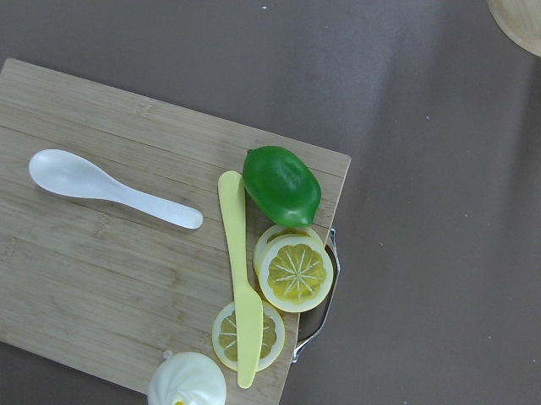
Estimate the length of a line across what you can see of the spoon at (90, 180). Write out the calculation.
Physical span ≈ 13.8 cm
Edges: (29, 164), (190, 206)
Apparent span = sqrt((190 - 29)^2 + (206 - 164)^2) = 166 px
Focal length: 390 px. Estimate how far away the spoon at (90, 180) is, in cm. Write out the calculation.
Depth = focal length * physical span / apparent span = 390 * 13.8 / 166 = 32.4 cm
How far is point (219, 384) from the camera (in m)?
0.300
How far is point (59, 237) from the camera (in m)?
0.341
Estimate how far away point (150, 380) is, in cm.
32.1
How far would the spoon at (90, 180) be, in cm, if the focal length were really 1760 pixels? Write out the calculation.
Depth = focal length * physical span / apparent span = 1760 * 13.8 / 166 = 146.3 cm
